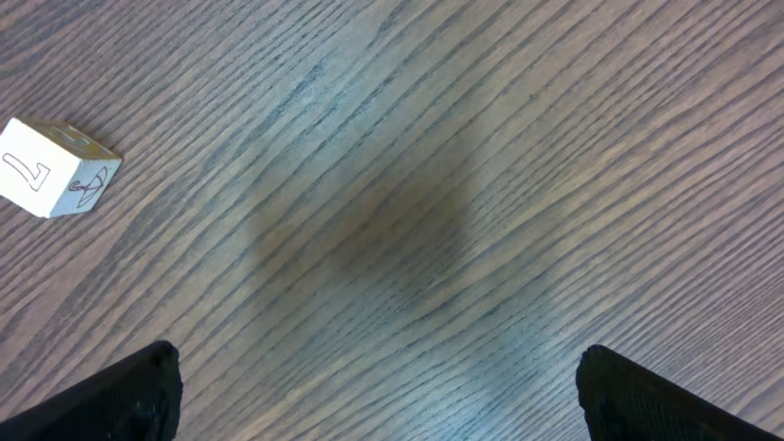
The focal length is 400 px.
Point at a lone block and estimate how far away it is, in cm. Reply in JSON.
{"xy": [55, 165], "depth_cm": 15.9}
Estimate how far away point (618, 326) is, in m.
0.215
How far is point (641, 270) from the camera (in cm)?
21.0
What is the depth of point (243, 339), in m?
0.206
